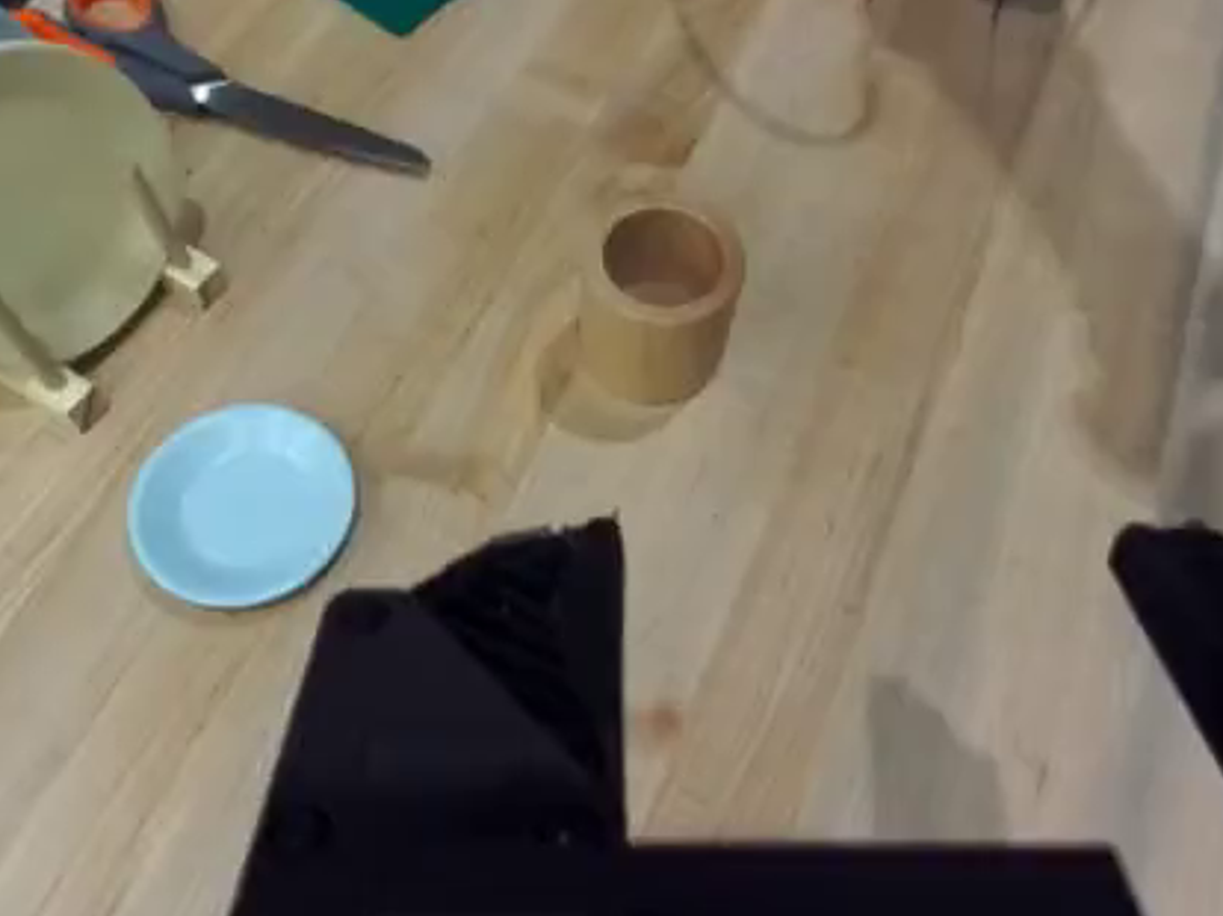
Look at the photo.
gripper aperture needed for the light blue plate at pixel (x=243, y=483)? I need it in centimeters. ~7.7 cm.
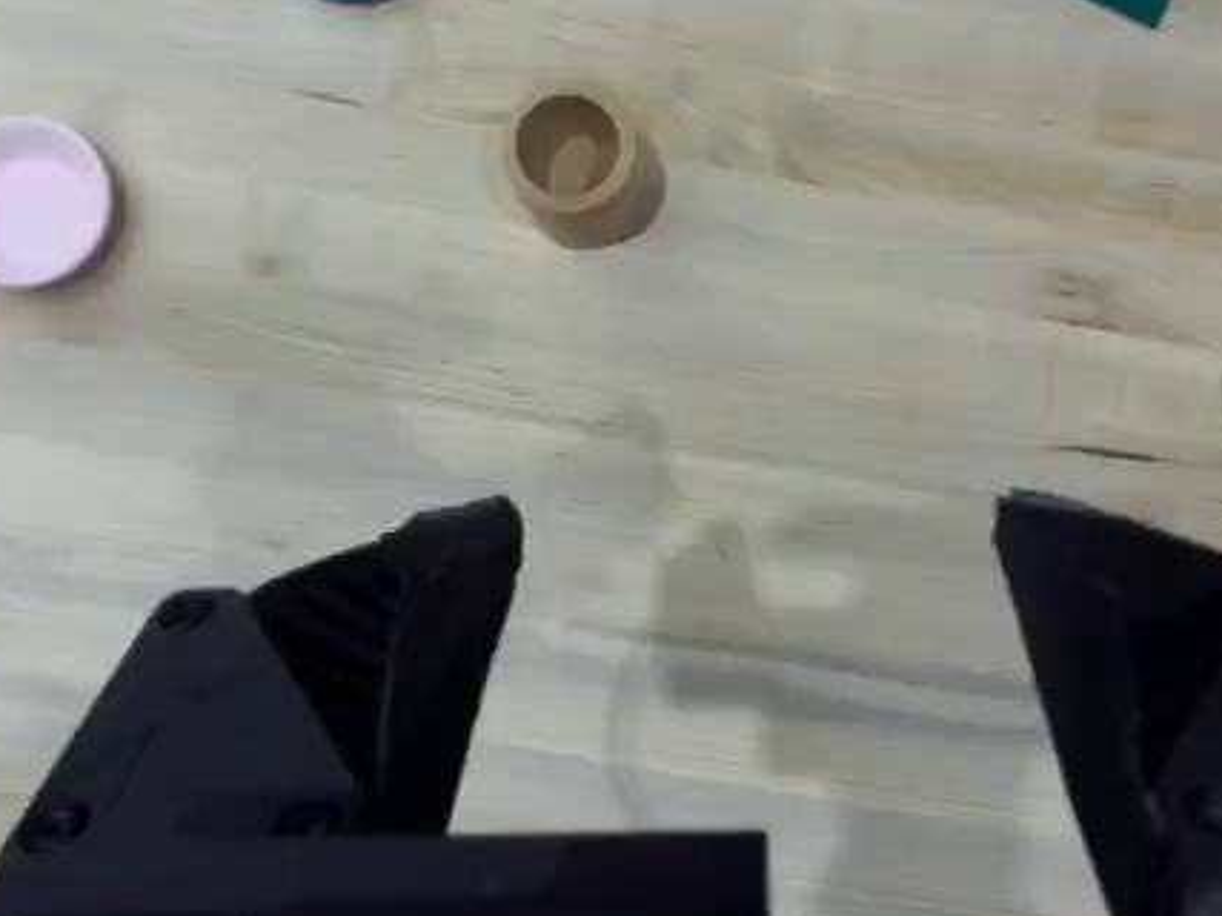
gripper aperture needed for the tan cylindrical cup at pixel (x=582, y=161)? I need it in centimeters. ~5.5 cm.
